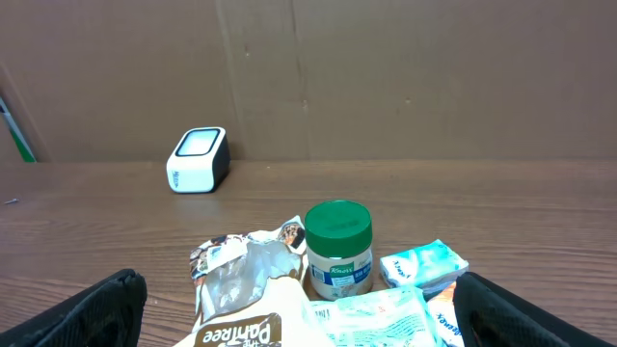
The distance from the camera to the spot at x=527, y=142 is 54.3 cm.
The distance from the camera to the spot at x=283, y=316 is 24.6 cm.
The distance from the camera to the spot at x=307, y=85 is 60.0 cm.
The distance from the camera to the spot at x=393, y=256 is 32.6 cm.
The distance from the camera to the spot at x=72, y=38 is 68.8 cm.
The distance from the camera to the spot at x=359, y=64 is 55.9 cm.
